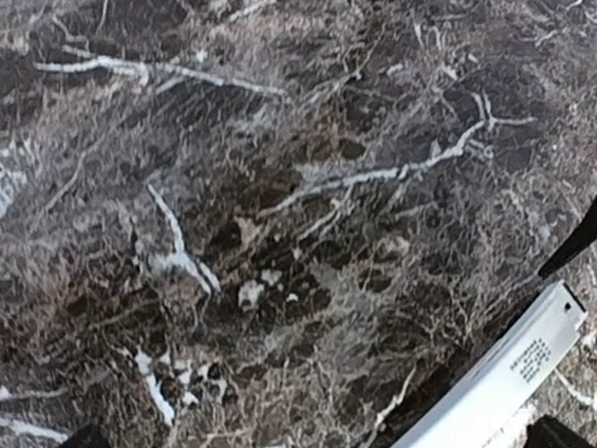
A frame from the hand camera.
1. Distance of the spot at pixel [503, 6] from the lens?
39.7 centimeters
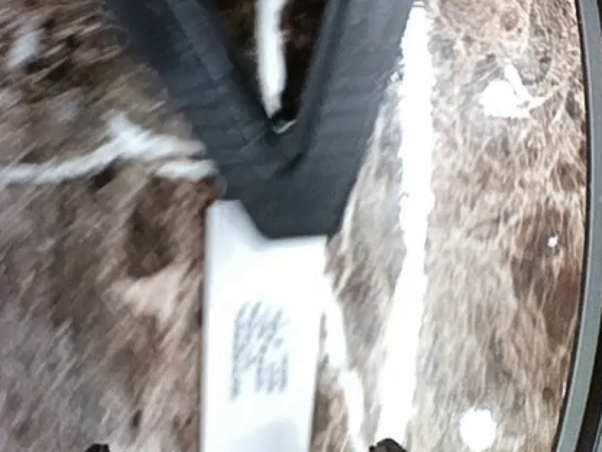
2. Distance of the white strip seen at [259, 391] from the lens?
12.8 centimeters
